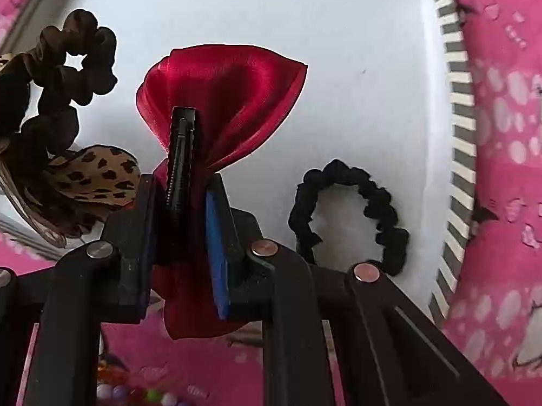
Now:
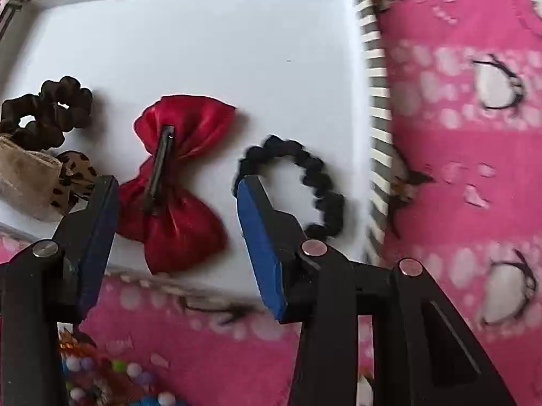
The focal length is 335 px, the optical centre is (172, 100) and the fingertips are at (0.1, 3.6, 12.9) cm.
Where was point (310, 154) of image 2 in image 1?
[376, 184]
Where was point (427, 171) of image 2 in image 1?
[491, 208]
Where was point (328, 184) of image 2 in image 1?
[393, 217]
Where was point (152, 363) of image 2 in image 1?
[190, 393]
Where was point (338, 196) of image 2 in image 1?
[403, 231]
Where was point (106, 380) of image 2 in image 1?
out of view
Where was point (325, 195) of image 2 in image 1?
[386, 229]
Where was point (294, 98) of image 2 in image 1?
[367, 117]
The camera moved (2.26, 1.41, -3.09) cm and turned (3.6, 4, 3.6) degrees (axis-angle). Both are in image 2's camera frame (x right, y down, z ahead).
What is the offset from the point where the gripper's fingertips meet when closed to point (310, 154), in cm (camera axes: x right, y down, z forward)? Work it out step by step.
Same point in image 1: (376, 184)
Lens distortion: too large to triangulate
Depth by eye ≈ 17.2 cm
Right of the camera ≈ 7.6 cm
Down from the camera ≈ 3.0 cm
From the fingertips = (right, down, depth) - fingertips = (7.6, 3.0, 17.2) - (0.1, 3.6, 12.9) = (7.5, -0.6, 4.3) cm
If I closed now, would that point be between the fingertips? no
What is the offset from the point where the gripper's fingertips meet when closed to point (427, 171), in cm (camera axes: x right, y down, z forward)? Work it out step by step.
Same point in image 1: (491, 208)
Lens distortion: too large to triangulate
Depth by eye ≈ 15.5 cm
Right of the camera ≈ 15.3 cm
Down from the camera ≈ 4.3 cm
From the fingertips = (right, down, depth) - fingertips = (15.3, 4.3, 15.5) - (0.1, 3.6, 12.9) = (15.2, 0.7, 2.6) cm
If I closed now, would that point be between the fingertips? no
